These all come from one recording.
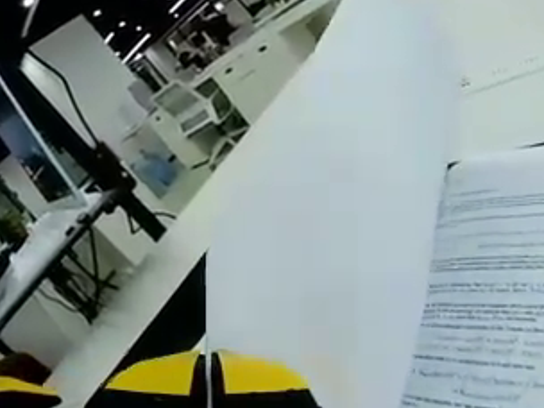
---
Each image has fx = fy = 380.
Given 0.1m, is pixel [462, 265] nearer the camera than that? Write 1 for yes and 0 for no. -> 0
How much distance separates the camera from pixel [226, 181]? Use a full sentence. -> The z-distance from the camera to pixel [226, 181] is 0.64m.
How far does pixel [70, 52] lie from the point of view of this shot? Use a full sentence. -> From where the picture was taken, pixel [70, 52] is about 3.98m away.
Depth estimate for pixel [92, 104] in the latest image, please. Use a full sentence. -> The distance between the lens and pixel [92, 104] in the latest image is 4.00m.
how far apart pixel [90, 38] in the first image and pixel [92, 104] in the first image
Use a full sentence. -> The straight-line distance between pixel [90, 38] in the first image and pixel [92, 104] in the first image is 1.02m.
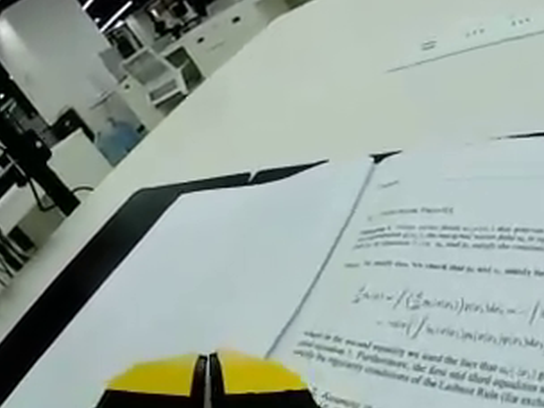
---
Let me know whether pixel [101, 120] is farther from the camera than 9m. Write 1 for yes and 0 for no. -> 0
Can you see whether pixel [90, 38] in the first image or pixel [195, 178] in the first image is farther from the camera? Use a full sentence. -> Of pixel [90, 38] in the first image and pixel [195, 178] in the first image, the one farther from the camera is pixel [90, 38] in the first image.
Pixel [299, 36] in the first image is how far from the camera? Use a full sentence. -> The z-distance from the camera to pixel [299, 36] in the first image is 2.61m.
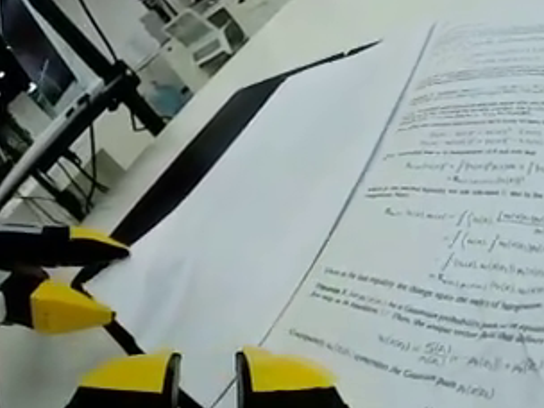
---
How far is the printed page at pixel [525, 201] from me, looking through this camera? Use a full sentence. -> The depth of the printed page at pixel [525, 201] is 0.12m.
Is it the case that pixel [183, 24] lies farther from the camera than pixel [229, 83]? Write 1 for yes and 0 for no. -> 1
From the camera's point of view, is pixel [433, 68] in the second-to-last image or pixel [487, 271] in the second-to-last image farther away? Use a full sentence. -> For pixel [487, 271] in the second-to-last image versus pixel [433, 68] in the second-to-last image, the deeper object is pixel [433, 68] in the second-to-last image.
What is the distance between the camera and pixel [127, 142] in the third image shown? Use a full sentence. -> The camera's distance to pixel [127, 142] in the third image shown comes out to 1.84m.
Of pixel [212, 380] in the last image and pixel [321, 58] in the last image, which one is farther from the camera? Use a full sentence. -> Between pixel [321, 58] in the last image and pixel [212, 380] in the last image, the object deeper in the scene is pixel [321, 58] in the last image.
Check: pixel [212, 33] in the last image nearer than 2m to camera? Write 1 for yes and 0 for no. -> 0
